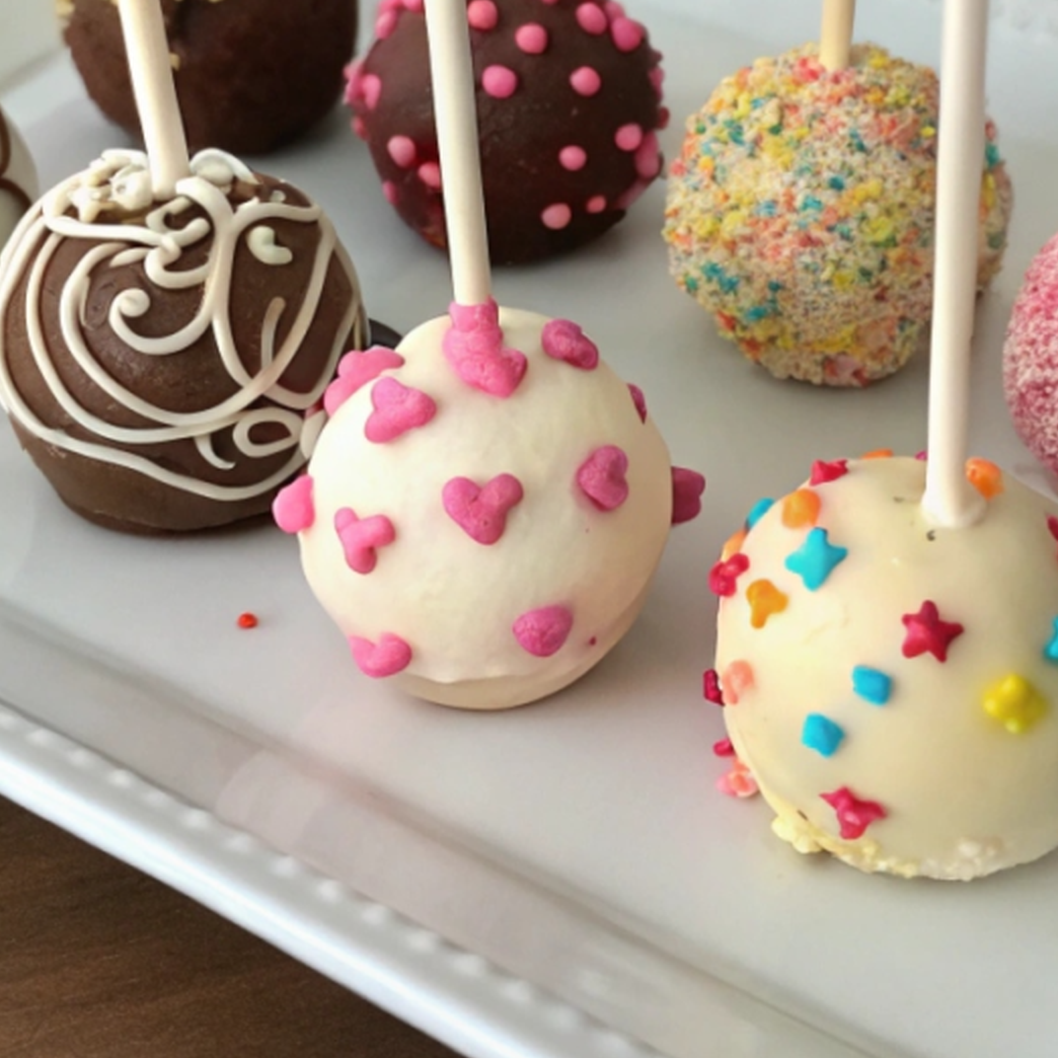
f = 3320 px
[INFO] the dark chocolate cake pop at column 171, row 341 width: 4.0 cm
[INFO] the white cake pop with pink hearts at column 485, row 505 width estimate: 3.9 cm
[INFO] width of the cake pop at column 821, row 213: 3.8 cm
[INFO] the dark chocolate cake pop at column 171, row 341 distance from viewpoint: 34.7 cm
